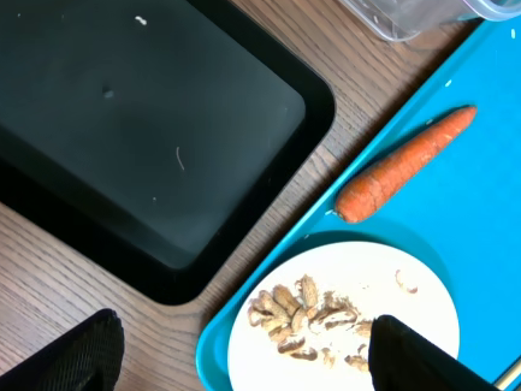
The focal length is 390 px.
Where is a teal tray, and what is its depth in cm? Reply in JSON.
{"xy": [509, 214], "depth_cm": 32.0}
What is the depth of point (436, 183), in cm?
30.9
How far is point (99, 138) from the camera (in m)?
0.280
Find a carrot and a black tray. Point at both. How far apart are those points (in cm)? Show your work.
Carrot: pixel (376, 184), depth ≈ 27.6 cm
Black tray: pixel (132, 117), depth ≈ 27.9 cm
Difference in the image plane ≈ 17.9 cm
Depth difference = 27.9 - 27.6 = 0.3 cm
Straight-line distance = √(difference in the image plane² + depth difference²) = √(17.9² + 0.3²) = 17.9 cm
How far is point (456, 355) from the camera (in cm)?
32.1
